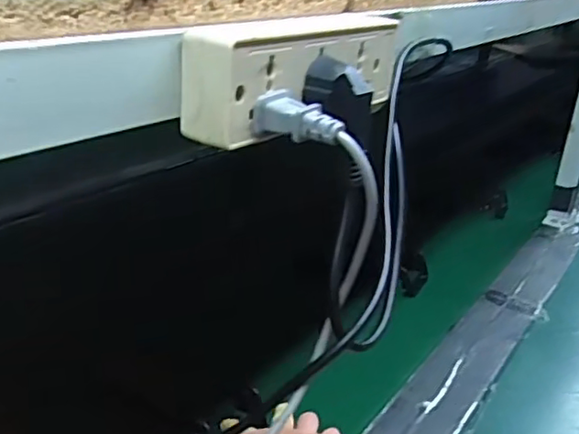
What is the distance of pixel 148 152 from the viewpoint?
1389 millimetres

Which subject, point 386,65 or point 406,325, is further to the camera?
point 406,325

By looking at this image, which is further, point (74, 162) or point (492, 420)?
point (74, 162)

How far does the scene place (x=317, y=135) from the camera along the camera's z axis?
293 mm

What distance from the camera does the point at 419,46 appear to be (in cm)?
50.4

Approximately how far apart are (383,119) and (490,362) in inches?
19.84

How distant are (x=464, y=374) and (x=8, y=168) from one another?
3.027 feet

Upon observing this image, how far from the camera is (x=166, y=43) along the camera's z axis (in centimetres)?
28.6

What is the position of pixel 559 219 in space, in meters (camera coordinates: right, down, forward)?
(0.566, 0.005, 1.317)

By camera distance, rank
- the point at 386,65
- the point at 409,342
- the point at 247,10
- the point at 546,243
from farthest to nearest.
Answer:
1. the point at 546,243
2. the point at 409,342
3. the point at 386,65
4. the point at 247,10

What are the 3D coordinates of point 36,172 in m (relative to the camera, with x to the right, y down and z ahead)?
(-0.507, -0.088, 1.267)

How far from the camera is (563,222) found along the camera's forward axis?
4.292ft

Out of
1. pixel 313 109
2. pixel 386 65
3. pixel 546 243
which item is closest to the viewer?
pixel 313 109

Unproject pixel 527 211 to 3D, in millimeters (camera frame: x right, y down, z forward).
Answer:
(507, -12, 1338)

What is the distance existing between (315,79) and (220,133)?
67mm

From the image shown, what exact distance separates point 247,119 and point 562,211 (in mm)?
1184

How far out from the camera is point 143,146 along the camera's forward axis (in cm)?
138.5

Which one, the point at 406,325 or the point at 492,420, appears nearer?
the point at 492,420

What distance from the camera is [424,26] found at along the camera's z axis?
49.6cm

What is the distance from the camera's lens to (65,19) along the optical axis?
0.246 meters

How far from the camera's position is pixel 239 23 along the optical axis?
0.331m

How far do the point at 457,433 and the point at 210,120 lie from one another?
551mm

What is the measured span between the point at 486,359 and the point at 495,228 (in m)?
0.509
